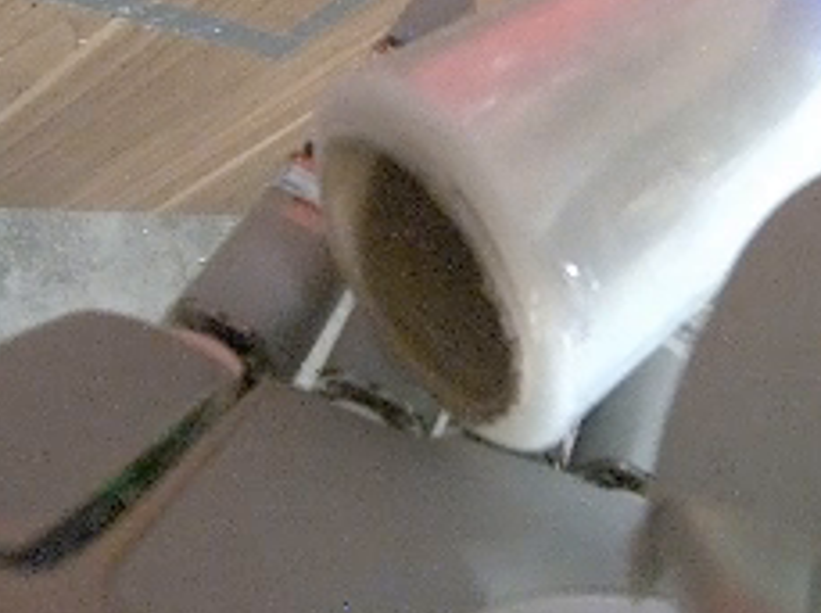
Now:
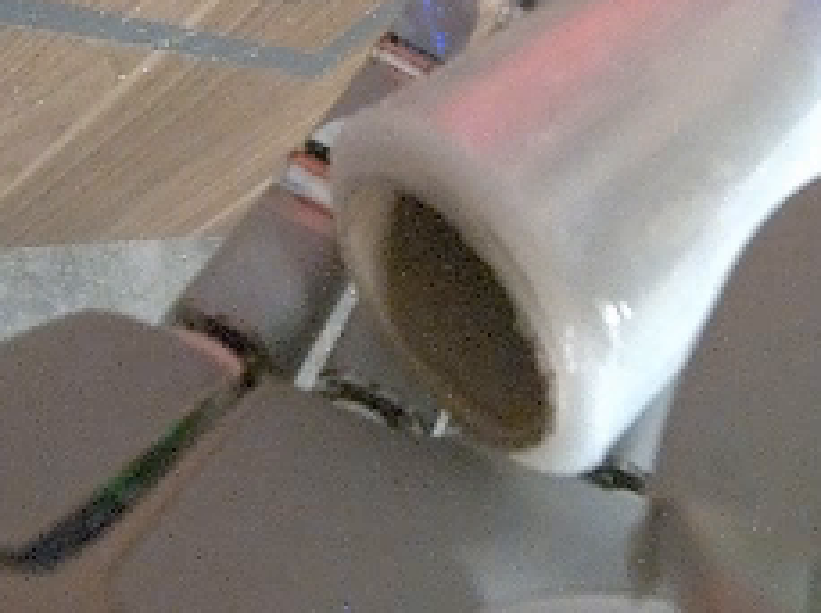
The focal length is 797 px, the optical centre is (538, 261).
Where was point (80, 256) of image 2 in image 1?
[39, 221]
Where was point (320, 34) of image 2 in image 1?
[285, 15]
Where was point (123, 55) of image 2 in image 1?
[82, 19]
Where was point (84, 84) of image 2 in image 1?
[43, 45]
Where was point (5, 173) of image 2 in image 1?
out of view
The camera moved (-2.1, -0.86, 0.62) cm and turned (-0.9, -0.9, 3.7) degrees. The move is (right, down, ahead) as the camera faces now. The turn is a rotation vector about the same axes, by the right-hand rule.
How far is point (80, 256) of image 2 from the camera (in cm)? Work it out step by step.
Match in image 1: (39, 221)
Lens distortion: small
Corrected for the turn = (39, 221) rotated by (0.9, 0.9, -3.7) degrees = (54, 240)
Shift in x = 54 - 80 = -26 px
Pixels from centre = 54 - 538 = -484 px
Depth = (focal length * move right - pixels from centre * move ahead) / shift = (797 * (-2.1) - (-484) * 0.62) / (-26) = (-1673.7 - (-300.08)) / (-26) = -1373.62 / (-26) = 52.8 cm
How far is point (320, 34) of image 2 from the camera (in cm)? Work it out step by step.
Match in image 1: (285, 15)
Lens distortion: small, but non-square pixels can throw off triangulation
Depth by eye: about 40.1 cm
